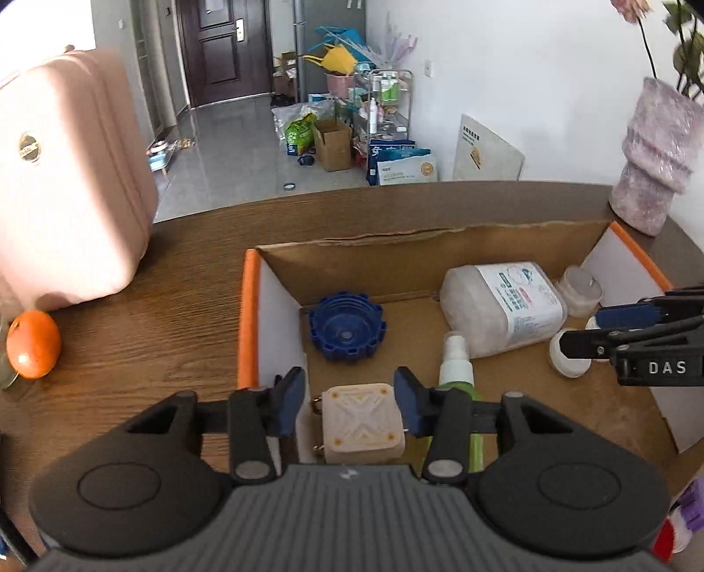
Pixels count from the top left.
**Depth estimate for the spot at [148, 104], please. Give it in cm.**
Approx. 235 cm

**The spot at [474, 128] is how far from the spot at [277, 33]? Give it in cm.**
Approx. 348 cm

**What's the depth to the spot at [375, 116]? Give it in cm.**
Approx. 160 cm

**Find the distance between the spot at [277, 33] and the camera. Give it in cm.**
Approx. 303 cm

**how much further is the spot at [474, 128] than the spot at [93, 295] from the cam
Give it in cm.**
Approx. 85 cm

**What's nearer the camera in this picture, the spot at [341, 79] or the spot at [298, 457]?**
The spot at [298, 457]

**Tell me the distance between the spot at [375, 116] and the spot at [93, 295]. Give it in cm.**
Approx. 171 cm

